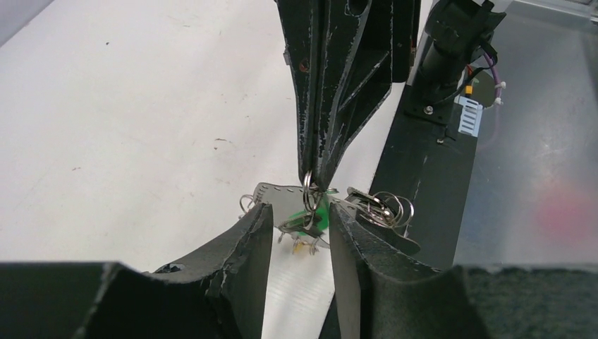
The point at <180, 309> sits 1.9 in from the camera.
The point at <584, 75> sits 20.7 in from the camera.
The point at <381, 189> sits 17.1 in from the camera.
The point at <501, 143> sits 18.4 in from the camera.
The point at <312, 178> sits 5.6 in from the camera.
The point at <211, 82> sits 20.1 in from the camera.
